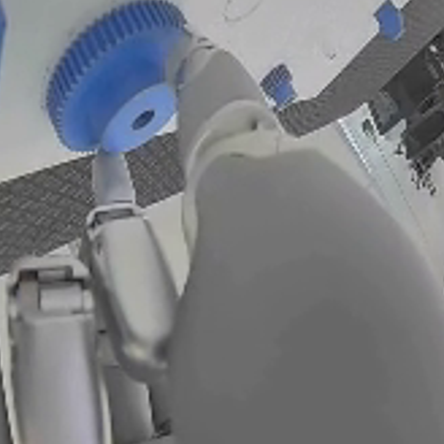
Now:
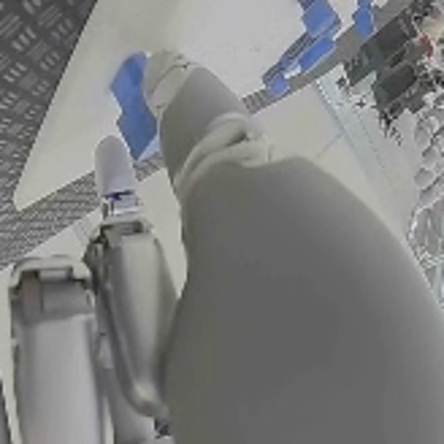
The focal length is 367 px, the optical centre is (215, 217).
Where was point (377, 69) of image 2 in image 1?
[407, 116]
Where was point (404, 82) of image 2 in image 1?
[436, 128]
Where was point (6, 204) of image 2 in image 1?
out of view
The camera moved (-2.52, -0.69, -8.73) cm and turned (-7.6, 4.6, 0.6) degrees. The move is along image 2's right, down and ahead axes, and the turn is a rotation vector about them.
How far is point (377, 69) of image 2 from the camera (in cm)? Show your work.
In image 1: (407, 116)
Lens distortion: too large to triangulate
Depth by eye ≈ 183.9 cm
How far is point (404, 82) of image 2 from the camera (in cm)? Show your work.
In image 1: (436, 128)
Lens distortion: too large to triangulate
Depth by eye ≈ 177.6 cm
